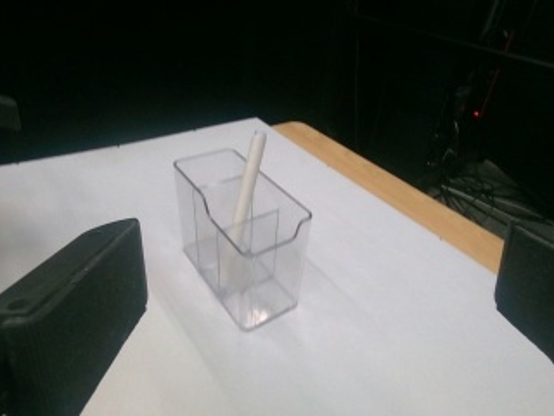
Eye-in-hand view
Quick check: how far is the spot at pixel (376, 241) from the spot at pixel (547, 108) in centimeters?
170.7 centimeters
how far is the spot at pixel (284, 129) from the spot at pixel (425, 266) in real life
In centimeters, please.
41.0 centimeters
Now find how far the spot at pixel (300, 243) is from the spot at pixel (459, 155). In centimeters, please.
201.2 centimeters
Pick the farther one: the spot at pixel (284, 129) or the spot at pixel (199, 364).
The spot at pixel (284, 129)
